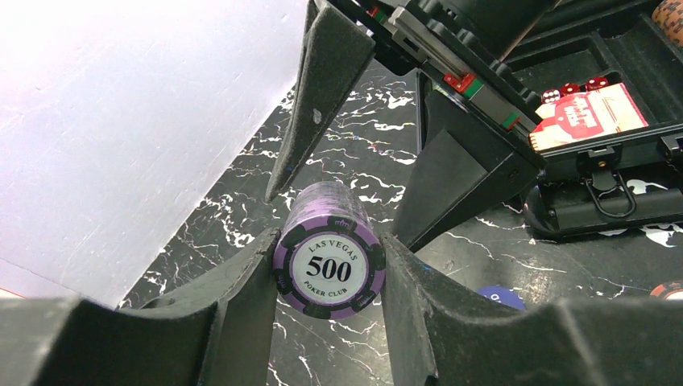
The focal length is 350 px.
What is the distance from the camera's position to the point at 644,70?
36.5cm

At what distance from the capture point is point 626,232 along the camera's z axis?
0.967 feet

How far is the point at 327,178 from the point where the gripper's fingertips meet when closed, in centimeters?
37.1

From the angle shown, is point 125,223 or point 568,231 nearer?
point 568,231

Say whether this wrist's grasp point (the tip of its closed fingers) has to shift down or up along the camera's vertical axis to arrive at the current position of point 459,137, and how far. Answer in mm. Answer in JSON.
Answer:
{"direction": "up", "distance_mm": 47}

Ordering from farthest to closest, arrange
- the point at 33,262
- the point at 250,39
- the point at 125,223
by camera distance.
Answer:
the point at 250,39
the point at 125,223
the point at 33,262

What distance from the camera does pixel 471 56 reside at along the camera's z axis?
0.128m

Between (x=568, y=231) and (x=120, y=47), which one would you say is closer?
(x=568, y=231)

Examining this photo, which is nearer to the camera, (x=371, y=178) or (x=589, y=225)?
(x=589, y=225)

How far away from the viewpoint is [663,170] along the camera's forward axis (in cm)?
31.0

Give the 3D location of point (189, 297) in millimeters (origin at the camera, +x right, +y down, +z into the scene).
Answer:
(-32, 22, 77)

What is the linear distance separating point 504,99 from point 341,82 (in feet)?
0.216

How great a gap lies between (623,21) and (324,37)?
1.527 feet

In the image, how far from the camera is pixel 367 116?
564 millimetres

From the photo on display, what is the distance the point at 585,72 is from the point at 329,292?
44.2 cm

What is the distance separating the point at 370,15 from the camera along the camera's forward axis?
15.3 centimetres

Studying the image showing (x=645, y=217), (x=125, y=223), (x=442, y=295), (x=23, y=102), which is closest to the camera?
(x=442, y=295)

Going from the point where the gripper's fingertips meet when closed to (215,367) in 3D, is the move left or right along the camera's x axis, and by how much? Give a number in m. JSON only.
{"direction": "left", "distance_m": 0.020}

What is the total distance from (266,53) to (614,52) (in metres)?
0.566

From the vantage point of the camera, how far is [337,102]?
0.131 m

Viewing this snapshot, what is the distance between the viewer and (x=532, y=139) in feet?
1.165

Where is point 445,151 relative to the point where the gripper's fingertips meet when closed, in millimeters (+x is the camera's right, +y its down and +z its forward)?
(60, -41, 31)

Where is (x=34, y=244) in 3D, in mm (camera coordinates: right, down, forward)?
(-431, 70, 492)

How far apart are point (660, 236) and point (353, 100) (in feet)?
1.474

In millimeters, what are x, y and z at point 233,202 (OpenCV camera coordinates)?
(-174, 10, 598)

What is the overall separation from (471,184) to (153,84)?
22.50 inches

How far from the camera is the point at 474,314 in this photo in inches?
2.50
